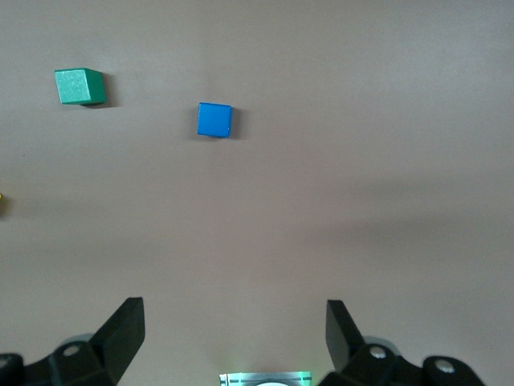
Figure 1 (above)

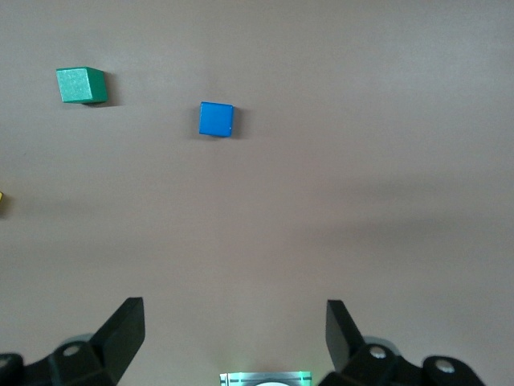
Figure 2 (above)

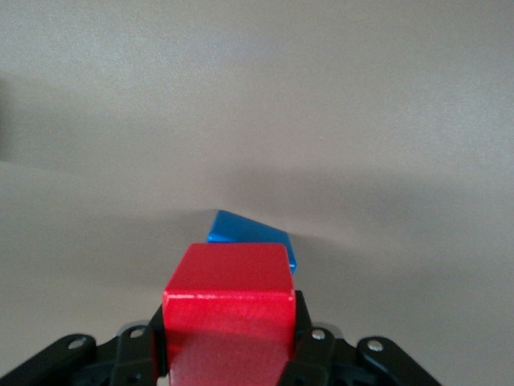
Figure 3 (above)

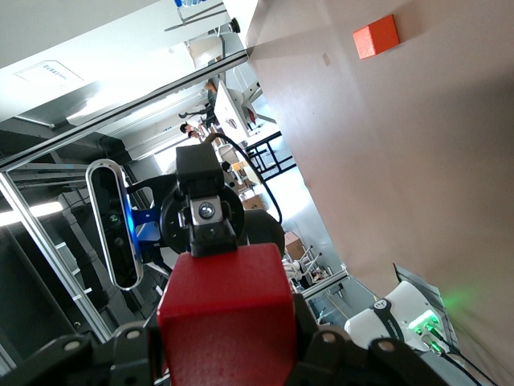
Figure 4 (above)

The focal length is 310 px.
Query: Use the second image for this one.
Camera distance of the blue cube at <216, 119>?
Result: 0.48 m.
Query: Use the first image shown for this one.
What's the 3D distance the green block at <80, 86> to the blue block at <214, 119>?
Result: 0.21 m.
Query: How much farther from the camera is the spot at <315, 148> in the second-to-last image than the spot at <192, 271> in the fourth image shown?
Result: 0.06 m.
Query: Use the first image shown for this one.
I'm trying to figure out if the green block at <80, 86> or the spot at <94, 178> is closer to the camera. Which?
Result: The green block at <80, 86>.
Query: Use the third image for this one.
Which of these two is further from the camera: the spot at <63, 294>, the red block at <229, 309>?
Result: The spot at <63, 294>.
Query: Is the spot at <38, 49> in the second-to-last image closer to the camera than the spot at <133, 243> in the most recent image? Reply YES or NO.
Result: YES.
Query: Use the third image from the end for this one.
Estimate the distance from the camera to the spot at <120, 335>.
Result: 0.12 m.
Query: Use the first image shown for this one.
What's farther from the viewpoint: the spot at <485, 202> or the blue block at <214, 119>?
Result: The spot at <485, 202>.
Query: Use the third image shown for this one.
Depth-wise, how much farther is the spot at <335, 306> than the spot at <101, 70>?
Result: 0.03 m.
